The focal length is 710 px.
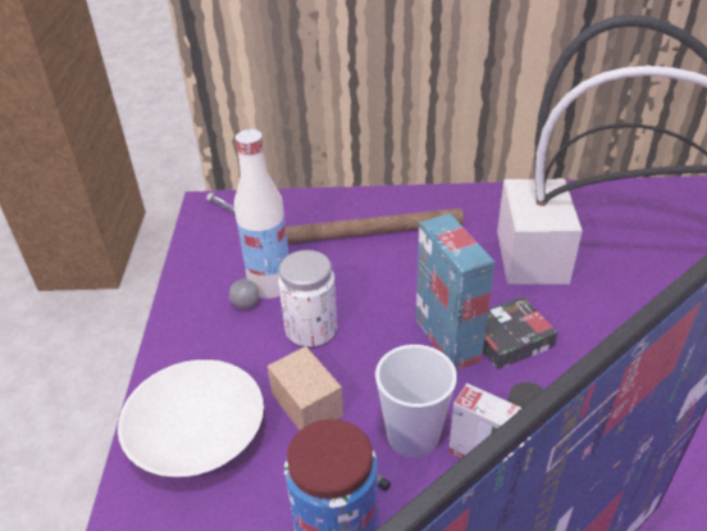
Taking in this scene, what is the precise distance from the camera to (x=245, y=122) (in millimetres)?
1269

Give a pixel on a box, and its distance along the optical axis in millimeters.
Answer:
[516, 332], 854 millimeters

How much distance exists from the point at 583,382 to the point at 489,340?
0.56 m

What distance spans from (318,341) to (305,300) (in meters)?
0.07

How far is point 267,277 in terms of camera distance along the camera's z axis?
930 mm

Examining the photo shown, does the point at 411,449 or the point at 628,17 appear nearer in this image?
the point at 411,449

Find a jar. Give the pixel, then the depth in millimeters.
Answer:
(332, 488), 586 millimeters

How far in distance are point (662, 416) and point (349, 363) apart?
18.75 inches

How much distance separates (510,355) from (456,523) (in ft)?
1.94

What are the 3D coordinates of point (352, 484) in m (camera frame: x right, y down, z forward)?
(-0.001, 0.184, 0.590)

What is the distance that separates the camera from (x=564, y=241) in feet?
2.98

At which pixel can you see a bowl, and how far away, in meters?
[190, 418], 0.800 meters

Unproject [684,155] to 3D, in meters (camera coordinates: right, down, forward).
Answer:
(0.621, -0.205, 1.322)

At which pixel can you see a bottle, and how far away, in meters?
(259,217), 0.866 meters

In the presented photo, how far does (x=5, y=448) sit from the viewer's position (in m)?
1.71

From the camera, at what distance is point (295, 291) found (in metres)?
0.82

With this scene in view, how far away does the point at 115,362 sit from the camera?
1913 millimetres

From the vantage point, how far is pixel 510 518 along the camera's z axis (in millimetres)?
314

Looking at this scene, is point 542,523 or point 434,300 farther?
point 434,300

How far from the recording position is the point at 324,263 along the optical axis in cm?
83.6
